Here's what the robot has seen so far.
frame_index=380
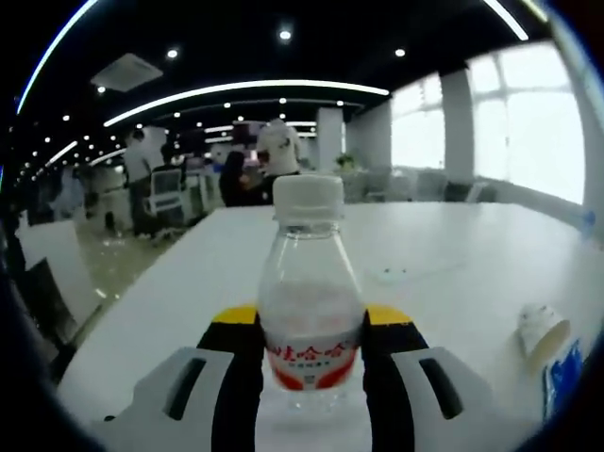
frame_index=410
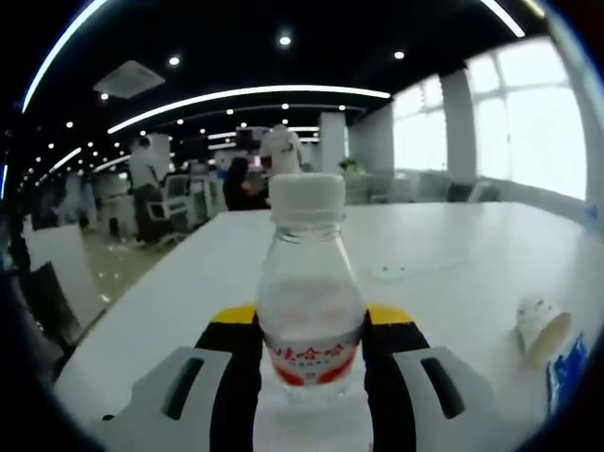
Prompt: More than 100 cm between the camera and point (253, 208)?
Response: Yes

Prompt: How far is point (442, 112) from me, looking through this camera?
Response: Estimated at 232 cm.

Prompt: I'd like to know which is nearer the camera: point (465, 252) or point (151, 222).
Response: It's point (465, 252).

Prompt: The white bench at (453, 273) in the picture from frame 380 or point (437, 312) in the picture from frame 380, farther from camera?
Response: The white bench at (453, 273) in the picture from frame 380 is the more distant one.

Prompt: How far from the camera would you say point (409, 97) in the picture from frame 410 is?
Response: Roughly 308 cm.

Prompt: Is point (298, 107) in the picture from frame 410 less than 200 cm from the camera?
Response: No

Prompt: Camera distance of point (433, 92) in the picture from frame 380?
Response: Roughly 237 cm.

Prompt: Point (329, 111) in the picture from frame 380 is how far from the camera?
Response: The camera is 493 cm from point (329, 111) in the picture from frame 380.

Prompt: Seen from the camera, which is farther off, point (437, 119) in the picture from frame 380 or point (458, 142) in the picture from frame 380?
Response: My answer is point (437, 119) in the picture from frame 380.

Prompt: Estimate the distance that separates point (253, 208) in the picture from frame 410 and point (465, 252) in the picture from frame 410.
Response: Best guess: 209 cm.

